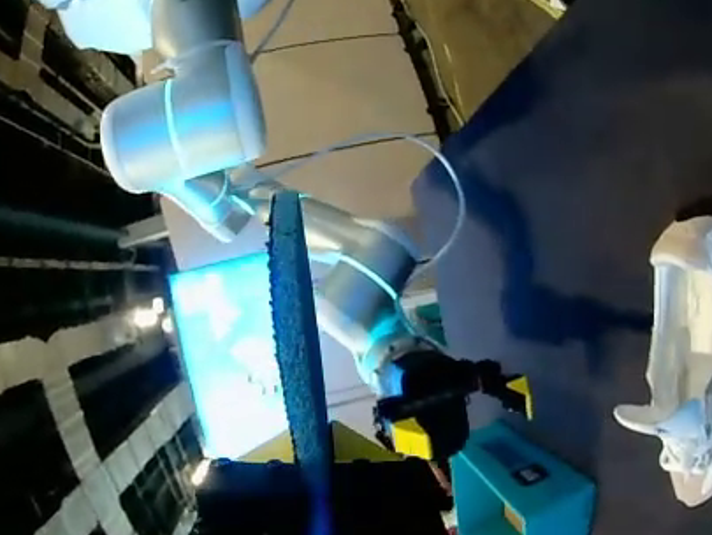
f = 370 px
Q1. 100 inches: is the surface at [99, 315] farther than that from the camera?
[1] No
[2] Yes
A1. [2] Yes

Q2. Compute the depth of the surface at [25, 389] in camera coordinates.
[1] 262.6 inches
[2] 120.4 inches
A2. [2] 120.4 inches

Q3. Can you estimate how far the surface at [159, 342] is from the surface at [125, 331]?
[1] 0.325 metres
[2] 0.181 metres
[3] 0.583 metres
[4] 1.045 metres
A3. [4] 1.045 metres

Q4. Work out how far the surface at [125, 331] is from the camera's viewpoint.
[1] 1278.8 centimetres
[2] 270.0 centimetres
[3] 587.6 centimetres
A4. [3] 587.6 centimetres

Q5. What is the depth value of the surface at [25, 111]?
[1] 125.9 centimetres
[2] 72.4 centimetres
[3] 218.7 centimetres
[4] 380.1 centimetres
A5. [4] 380.1 centimetres

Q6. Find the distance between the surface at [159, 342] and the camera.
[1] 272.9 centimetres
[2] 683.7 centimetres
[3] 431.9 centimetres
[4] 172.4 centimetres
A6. [2] 683.7 centimetres

